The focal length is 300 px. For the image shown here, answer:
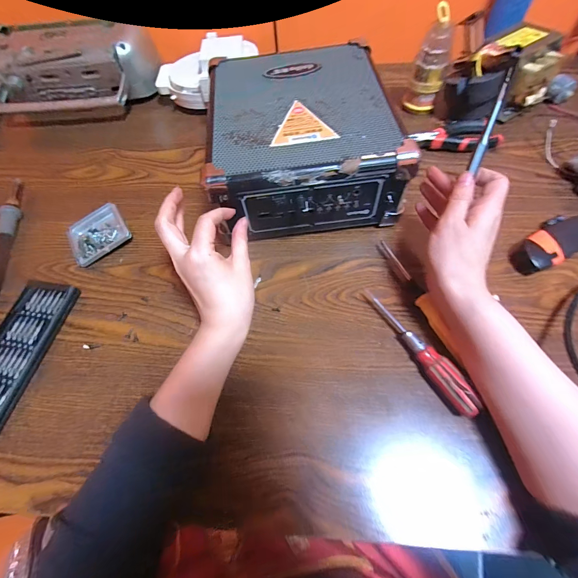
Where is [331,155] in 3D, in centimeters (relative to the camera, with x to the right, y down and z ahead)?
(4.2, -13.2, 29.5)

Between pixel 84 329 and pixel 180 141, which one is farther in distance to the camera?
pixel 180 141

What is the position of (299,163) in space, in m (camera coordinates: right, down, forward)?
(0.010, -0.123, 0.293)

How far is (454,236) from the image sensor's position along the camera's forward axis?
25.2cm

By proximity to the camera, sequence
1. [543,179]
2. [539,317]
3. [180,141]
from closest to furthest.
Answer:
1. [539,317]
2. [543,179]
3. [180,141]

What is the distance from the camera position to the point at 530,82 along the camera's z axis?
40.5cm

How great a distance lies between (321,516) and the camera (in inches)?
9.46

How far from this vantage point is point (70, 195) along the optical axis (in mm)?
418

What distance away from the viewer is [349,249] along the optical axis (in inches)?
14.13

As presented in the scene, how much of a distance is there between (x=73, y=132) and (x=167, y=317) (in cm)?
39.6

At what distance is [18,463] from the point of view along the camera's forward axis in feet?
0.885

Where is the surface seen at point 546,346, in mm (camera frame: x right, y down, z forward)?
(245, 54, 286)

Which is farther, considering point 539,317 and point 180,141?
point 180,141

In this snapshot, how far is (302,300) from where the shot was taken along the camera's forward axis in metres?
0.330

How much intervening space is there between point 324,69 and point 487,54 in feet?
0.707

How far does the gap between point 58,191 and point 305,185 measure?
0.361 meters

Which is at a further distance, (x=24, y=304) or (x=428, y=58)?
(x=428, y=58)

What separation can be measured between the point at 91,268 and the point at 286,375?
0.888 ft

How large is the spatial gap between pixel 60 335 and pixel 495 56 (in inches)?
24.43

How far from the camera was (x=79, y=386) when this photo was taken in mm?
301

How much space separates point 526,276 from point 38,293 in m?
0.537

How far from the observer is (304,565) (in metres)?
0.322

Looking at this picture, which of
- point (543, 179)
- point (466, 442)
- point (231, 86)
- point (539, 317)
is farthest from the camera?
point (543, 179)
